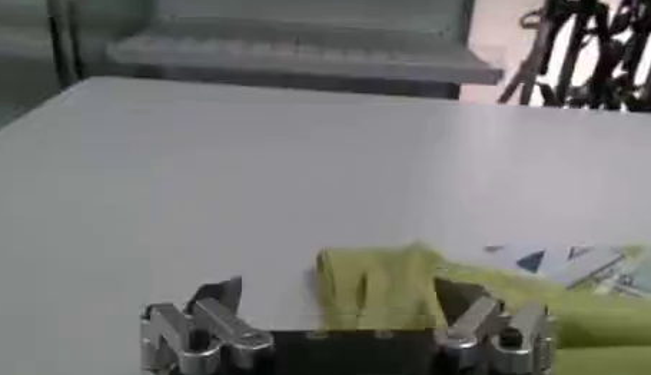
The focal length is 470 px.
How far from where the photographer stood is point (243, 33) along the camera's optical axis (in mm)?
1188

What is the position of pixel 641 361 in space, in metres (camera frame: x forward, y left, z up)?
(0.224, -0.145, -0.080)

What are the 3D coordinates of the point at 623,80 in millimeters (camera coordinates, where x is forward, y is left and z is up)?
(1234, -772, 277)

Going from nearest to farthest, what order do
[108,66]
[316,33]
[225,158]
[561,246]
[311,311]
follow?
[311,311] → [561,246] → [225,158] → [108,66] → [316,33]

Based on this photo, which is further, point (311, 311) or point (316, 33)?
point (316, 33)

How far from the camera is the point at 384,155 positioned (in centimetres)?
44.7

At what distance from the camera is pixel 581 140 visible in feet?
1.707

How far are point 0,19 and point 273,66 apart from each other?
78.4 centimetres

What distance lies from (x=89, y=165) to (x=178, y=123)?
0.382ft

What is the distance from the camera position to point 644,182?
0.439 m

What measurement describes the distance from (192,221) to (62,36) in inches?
30.05

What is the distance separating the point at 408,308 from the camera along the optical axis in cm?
25.3

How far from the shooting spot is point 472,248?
0.322 meters

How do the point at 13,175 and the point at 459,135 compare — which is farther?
the point at 459,135

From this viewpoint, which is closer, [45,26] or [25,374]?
[25,374]

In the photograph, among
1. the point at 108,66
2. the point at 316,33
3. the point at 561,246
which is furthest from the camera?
the point at 316,33

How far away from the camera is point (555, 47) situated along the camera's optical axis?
50.25 inches

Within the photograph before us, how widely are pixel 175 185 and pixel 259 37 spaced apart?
2.922 feet

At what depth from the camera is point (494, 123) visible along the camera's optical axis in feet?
1.811

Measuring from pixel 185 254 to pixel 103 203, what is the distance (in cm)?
8.6

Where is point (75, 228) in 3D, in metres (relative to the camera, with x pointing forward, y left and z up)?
(0.301, 0.163, -0.026)

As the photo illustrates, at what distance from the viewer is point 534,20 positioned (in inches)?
52.26

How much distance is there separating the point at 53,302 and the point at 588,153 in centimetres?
48.8
